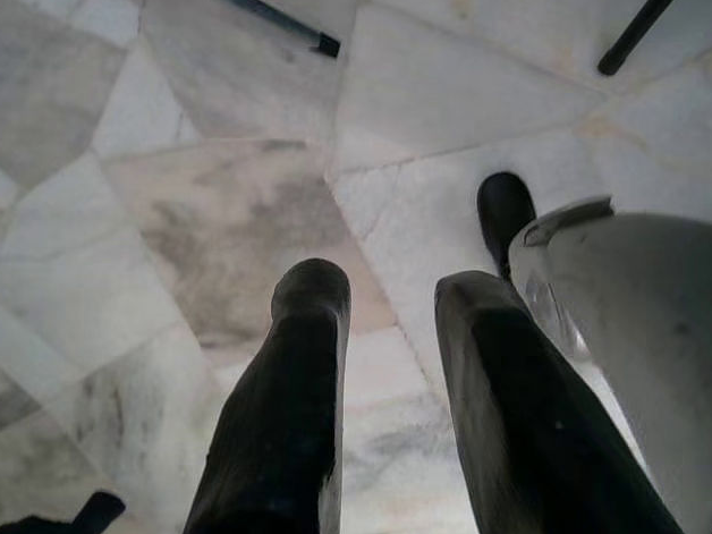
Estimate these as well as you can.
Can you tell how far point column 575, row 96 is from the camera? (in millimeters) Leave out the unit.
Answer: 565
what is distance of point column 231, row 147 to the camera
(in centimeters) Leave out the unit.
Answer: 66.9
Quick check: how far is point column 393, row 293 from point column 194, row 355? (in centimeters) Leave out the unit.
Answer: 34.7
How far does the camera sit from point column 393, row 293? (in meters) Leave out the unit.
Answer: 0.660
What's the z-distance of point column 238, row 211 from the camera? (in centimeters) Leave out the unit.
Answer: 68.6
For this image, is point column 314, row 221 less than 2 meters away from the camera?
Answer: yep
